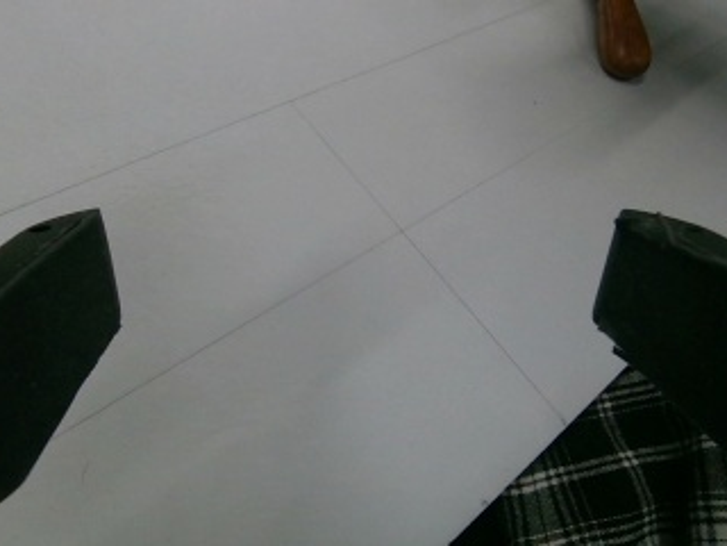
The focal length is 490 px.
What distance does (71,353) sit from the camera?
0.072 m

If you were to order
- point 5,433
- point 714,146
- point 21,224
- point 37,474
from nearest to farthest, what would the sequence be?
1. point 5,433
2. point 37,474
3. point 21,224
4. point 714,146

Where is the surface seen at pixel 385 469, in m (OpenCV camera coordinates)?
(0.008, 0.072, 0.182)

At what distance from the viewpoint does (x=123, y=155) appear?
21.6 cm

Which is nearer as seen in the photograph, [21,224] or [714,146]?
[21,224]

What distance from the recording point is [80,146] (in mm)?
213

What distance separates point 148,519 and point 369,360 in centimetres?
9.6

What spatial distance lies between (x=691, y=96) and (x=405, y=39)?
199 mm

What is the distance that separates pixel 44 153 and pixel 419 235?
173mm

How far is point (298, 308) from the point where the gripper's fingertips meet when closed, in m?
0.100

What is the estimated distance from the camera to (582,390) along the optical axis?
21.9cm

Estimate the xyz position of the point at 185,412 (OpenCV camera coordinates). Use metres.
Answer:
(-0.064, 0.050, 0.173)

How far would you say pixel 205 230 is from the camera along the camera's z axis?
0.686 ft

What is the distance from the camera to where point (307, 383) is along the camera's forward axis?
18.9cm

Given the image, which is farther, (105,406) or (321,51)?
(321,51)

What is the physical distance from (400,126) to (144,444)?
197mm

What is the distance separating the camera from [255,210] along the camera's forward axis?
220 millimetres

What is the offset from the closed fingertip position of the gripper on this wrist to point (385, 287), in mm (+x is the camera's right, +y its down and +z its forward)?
(13, 11, 110)

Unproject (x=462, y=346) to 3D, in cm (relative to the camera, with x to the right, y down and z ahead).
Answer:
(4.2, 3.1, 21.4)

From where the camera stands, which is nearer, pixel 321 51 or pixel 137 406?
pixel 137 406

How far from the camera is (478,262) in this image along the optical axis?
237 mm

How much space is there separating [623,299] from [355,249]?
0.144 meters

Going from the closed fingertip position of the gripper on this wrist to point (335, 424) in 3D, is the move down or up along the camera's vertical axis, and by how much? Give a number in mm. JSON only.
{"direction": "down", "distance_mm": 61}

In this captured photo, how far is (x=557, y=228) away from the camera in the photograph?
26.0 centimetres

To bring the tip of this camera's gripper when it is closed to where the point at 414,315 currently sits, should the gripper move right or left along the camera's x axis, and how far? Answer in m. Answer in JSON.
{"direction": "right", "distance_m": 0.025}

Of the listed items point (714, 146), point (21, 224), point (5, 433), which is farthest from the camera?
point (714, 146)

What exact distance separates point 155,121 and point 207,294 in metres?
0.095
